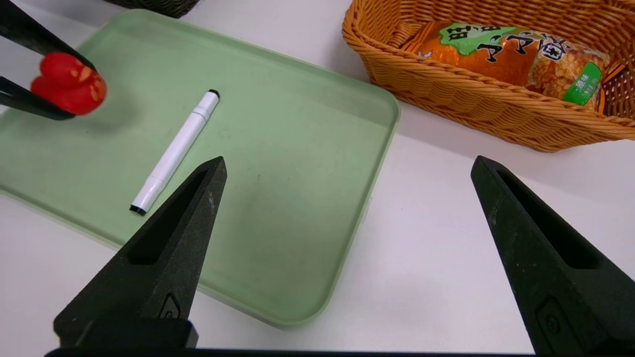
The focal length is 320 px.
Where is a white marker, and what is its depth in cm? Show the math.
Location: (166, 166)
Edge pixels: (136, 212), (216, 91)
Size in the image = sqrt((216 - 136)^2 + (212 - 91)^2) = 145 px
Real size ≈ 15.0 cm
Depth = focal length * real size / size in the image = 320 * 15.0 / 145 = 33.1 cm
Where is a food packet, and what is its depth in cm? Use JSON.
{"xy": [521, 56], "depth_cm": 30.8}
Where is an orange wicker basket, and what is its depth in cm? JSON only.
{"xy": [539, 122], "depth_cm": 29.7}
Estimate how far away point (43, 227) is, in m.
0.291
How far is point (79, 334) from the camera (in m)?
0.057
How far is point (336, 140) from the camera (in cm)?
34.5
